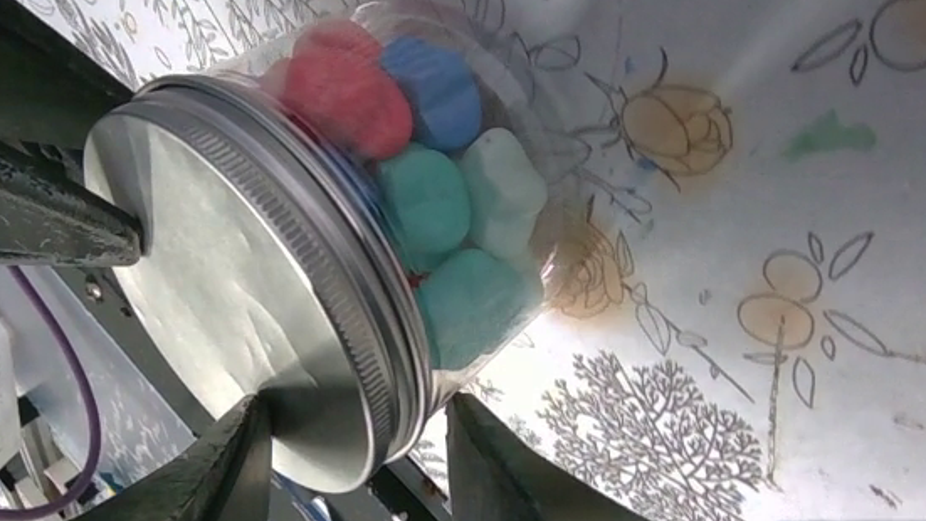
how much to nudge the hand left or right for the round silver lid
Maybe 15 millimetres to the left.
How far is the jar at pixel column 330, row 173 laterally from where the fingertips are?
That's 4 millimetres to the left.
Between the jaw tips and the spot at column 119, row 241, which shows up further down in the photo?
The jaw tips are further down in the photo.
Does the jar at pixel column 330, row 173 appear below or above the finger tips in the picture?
In the picture, the jar at pixel column 330, row 173 is above the finger tips.
